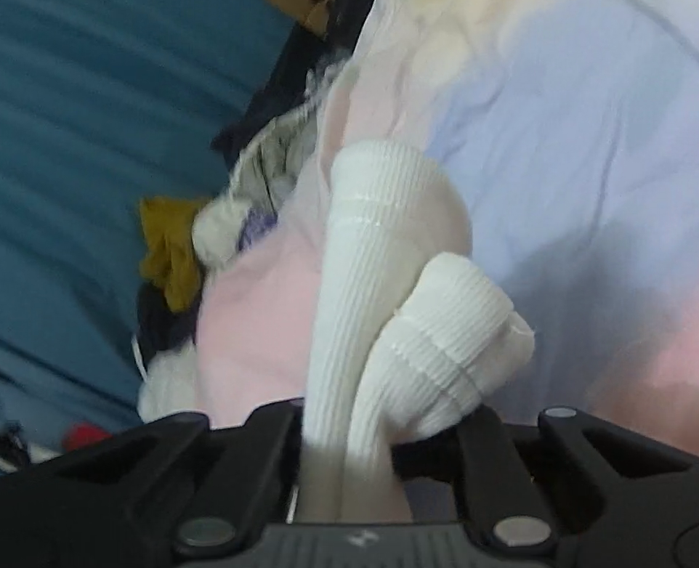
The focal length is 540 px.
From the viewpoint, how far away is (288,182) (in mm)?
1040

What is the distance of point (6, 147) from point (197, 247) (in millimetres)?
802

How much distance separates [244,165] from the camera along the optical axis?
109.8 cm

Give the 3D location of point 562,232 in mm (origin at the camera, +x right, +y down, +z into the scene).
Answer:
(96, -23, 230)

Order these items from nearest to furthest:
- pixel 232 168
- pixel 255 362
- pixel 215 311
1. pixel 255 362
2. pixel 215 311
3. pixel 232 168

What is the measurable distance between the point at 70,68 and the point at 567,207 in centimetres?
158.9

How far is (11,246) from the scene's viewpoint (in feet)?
4.438

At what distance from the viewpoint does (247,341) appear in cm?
49.2

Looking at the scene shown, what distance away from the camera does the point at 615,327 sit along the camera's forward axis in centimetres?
19.0

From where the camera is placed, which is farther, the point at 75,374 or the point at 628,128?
the point at 75,374

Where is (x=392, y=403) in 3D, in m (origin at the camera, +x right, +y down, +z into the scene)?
(0.007, 0.021, 0.091)

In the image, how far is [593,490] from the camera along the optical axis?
6.5 centimetres

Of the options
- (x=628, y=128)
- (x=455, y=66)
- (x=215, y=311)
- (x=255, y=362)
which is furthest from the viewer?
(x=215, y=311)

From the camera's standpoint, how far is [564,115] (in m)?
0.247

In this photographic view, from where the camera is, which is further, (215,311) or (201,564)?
(215,311)

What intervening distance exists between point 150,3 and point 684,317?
5.565ft

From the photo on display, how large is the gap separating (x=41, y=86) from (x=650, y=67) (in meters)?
1.626

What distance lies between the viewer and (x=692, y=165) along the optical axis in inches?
6.86

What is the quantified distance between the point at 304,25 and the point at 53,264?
41.02 inches

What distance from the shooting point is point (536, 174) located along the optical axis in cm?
25.7

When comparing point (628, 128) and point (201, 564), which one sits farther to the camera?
point (628, 128)

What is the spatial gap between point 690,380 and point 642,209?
0.244 ft

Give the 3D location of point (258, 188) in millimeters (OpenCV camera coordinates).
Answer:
(-183, -190, 1058)
